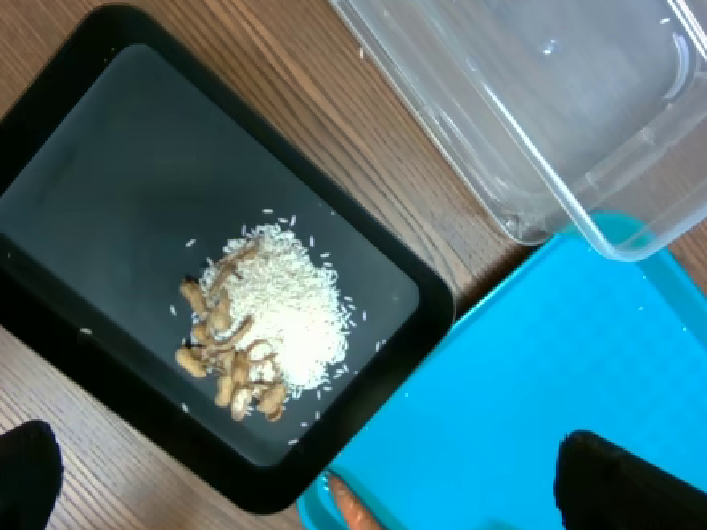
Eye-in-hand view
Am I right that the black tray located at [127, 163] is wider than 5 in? Yes.
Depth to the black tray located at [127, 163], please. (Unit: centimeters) 32.4 cm.
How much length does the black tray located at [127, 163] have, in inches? 10.7 in.
